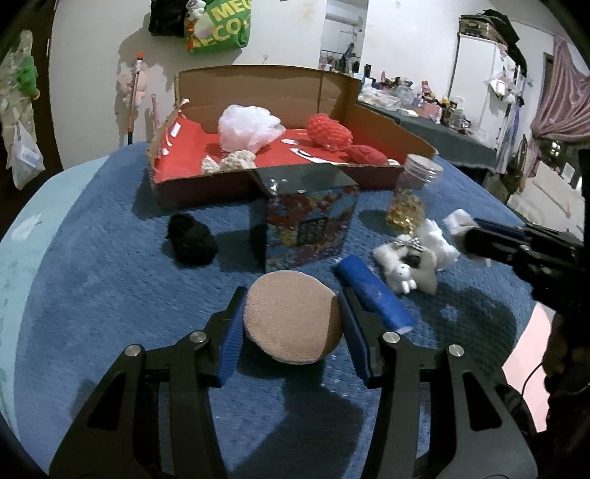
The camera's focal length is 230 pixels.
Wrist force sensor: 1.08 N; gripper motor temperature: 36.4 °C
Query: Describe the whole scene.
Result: A two-fingered black gripper holds a round beige object above a table with a blue cover. On the table are an open cardboard box with a red inside, a patterned cube-shaped box, a glass jar and several small soft items. Behind it is a white-walled room with a cluttered counter and a pink curtain, and part of another black gripper shows on the right.
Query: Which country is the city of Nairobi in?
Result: Kenya
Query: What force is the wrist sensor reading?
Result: The wrist force sensor reads 1.08 N.
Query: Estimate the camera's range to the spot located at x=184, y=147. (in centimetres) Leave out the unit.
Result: 27.8
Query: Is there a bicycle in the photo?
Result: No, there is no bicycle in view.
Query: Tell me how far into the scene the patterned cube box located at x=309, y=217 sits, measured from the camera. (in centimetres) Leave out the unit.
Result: 14.7
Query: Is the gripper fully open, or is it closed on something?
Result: It is closed on a round beige object held between its two fingers.
